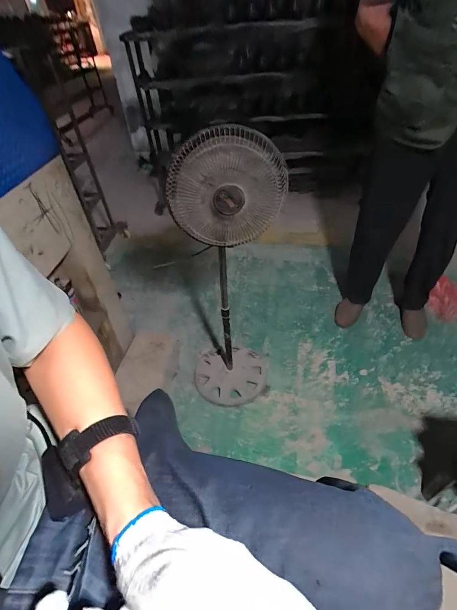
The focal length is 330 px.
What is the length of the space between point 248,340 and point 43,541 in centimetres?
120.7

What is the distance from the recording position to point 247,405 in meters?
1.27

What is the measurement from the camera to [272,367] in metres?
1.40

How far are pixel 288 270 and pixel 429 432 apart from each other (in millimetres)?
1051

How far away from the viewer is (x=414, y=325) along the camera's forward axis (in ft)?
4.93

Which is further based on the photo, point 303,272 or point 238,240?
point 303,272

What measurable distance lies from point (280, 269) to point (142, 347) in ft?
2.98

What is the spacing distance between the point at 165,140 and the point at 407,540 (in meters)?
2.17

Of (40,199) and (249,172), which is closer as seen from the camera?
(249,172)

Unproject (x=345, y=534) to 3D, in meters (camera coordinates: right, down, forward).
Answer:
(0.107, 0.210, 0.298)

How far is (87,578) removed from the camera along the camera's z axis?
29.9 centimetres

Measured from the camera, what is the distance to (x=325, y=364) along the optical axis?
139.9 cm

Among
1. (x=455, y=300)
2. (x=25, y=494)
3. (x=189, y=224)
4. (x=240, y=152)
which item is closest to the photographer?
(x=25, y=494)

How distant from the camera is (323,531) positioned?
29.9cm

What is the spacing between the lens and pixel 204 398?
1.30 m

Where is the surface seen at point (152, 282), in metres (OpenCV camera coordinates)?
(-0.453, -0.132, 1.926)

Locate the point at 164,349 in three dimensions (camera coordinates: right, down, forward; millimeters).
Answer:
(-280, 194, 1419)

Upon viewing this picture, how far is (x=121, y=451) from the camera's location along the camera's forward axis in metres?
0.32

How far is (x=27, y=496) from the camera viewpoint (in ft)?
1.11

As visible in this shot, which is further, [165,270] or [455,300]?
[165,270]

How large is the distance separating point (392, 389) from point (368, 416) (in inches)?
6.77

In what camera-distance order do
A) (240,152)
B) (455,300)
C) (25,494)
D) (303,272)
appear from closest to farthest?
(25,494) < (240,152) < (455,300) < (303,272)

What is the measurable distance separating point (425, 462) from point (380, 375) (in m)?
0.35
